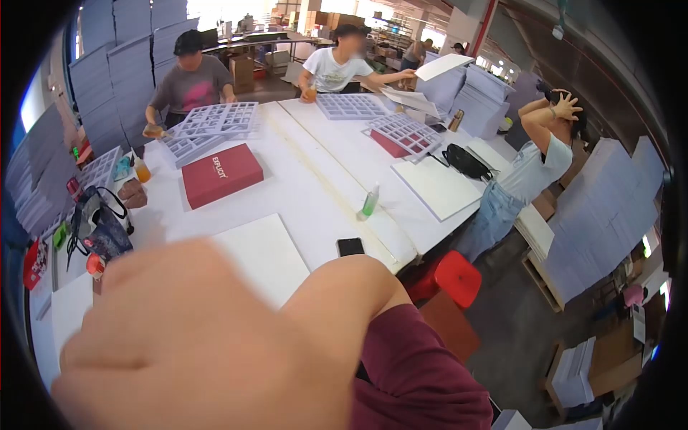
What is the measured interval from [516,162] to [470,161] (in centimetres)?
40.2

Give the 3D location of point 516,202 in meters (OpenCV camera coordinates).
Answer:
(0.795, -0.085, 0.768)

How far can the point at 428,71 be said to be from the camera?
3.560 feet

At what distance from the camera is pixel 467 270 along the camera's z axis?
1.00m

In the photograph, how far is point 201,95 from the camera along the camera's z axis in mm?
1089

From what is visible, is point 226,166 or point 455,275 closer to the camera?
point 226,166

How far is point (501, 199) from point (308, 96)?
1.28 m

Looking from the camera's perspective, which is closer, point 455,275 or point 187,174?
point 187,174

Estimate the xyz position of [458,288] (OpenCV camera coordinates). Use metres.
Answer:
(0.589, 0.337, 0.961)

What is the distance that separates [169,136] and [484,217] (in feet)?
5.52

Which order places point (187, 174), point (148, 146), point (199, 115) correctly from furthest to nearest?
1. point (199, 115)
2. point (148, 146)
3. point (187, 174)

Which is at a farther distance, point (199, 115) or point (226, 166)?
point (199, 115)

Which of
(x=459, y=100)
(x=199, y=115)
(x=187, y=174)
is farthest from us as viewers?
(x=459, y=100)

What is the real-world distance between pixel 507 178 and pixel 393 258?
0.70 m

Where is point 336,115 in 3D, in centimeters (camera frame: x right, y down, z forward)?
(-2.7, -63.5, 122.0)

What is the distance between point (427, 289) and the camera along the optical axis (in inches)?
41.00

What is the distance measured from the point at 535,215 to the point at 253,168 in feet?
6.91

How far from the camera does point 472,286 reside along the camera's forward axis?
0.97 meters

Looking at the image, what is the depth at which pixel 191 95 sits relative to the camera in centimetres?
102.3

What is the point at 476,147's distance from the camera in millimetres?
1349

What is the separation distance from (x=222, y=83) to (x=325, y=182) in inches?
46.26

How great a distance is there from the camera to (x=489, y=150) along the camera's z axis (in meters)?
1.41

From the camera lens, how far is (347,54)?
1.28m
